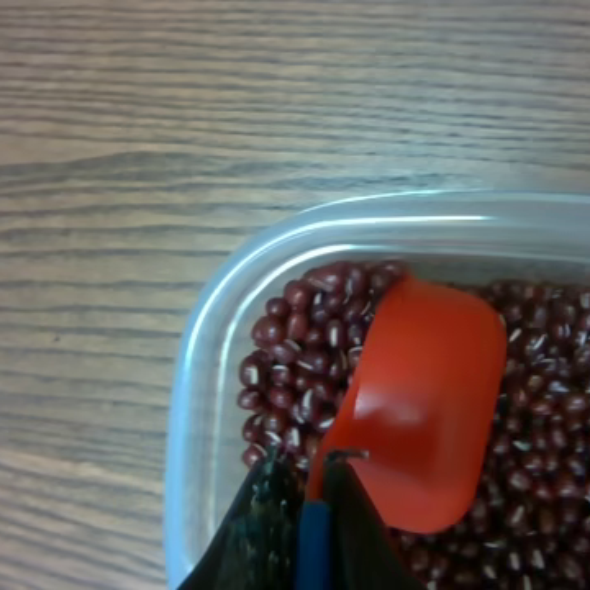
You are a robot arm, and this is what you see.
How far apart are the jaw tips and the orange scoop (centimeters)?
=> 3.4 centimetres
